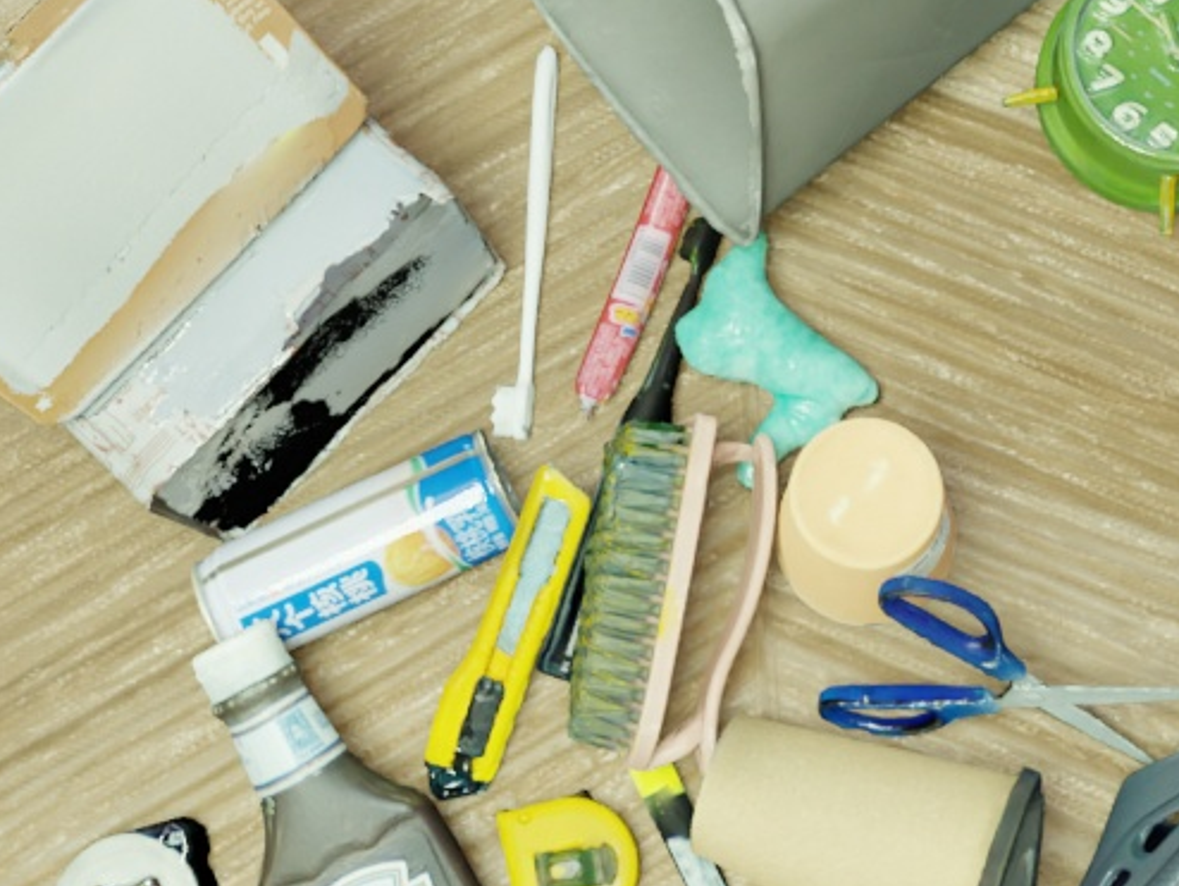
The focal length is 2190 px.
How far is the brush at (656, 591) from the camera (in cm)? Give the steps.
Edge pixels: (708, 415), (635, 768)
Real size parallel to the image plane ~ 14.8 cm
Size in pixels = sqrt((708 - 635)**2 + (768 - 415)**2) = 360 px
Depth = focal length * real size / size in pixels = 2190 * 14.8 / 360 = 90.0 cm
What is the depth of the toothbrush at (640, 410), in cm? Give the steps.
Edge pixels: (710, 229), (558, 679)
Real size parallel to the image plane ~ 20.6 cm
Size in pixels = sqrt((710 - 558)**2 + (679 - 229)**2) = 475 px
Depth = focal length * real size / size in pixels = 2190 * 20.6 / 475 = 95.0 cm
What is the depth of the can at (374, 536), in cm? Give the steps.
Edge pixels: (205, 621), (507, 482)
Real size parallel to the image plane ~ 14.1 cm
Size in pixels = sqrt((507 - 205)**2 + (621 - 482)**2) = 332 px
Depth = focal length * real size / size in pixels = 2190 * 14.1 / 332 = 93.0 cm
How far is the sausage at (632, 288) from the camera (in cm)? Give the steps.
Edge pixels: (677, 184), (587, 412)
Real size parallel to the image plane ~ 10.8 cm
Size in pixels = sqrt((677 - 587)**2 + (412 - 184)**2) = 245 px
Depth = focal length * real size / size in pixels = 2190 * 10.8 / 245 = 96.5 cm
